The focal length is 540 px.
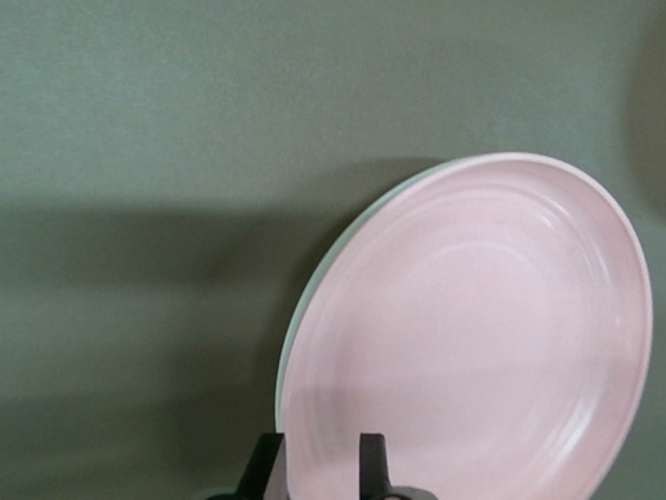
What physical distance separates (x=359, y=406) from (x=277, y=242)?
0.264ft

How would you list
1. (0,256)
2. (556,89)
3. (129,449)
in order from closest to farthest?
(0,256) < (129,449) < (556,89)

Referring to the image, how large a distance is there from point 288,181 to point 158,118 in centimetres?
5.3

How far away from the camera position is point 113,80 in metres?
0.189

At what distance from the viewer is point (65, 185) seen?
0.189 metres

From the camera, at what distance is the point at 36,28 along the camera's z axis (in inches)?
7.06

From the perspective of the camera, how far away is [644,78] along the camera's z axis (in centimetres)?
27.0

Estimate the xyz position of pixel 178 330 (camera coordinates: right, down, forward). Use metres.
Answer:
(-0.060, 0.032, 0.210)

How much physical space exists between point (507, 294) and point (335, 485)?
0.386 ft

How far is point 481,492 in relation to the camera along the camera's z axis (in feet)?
0.853

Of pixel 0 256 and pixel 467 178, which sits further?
pixel 467 178

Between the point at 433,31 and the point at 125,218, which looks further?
the point at 433,31

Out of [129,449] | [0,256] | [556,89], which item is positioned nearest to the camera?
[0,256]

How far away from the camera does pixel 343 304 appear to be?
0.720 feet

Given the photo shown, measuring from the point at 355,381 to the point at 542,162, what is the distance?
0.122 m

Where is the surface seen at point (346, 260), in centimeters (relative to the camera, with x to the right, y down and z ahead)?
(0.5, 0.4, 21.2)

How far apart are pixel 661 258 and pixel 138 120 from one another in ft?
0.917

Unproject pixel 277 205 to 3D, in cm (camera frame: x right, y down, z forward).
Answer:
(-2.2, -1.8, 21.6)

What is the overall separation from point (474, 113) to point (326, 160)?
0.074m

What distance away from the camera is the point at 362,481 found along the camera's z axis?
0.422ft

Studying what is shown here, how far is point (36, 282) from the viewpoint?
19.1 centimetres

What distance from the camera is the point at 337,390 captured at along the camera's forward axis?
0.226 metres

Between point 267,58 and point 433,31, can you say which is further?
point 433,31
